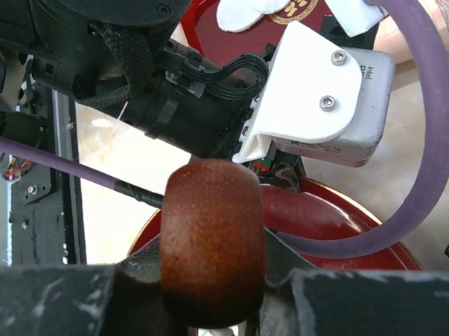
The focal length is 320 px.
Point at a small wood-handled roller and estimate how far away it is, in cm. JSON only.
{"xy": [211, 221], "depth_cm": 6.3}
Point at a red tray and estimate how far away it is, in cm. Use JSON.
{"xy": [220, 45], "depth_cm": 36.1}
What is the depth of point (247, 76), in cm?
18.9
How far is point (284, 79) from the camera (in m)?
0.120
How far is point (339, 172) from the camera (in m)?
0.272
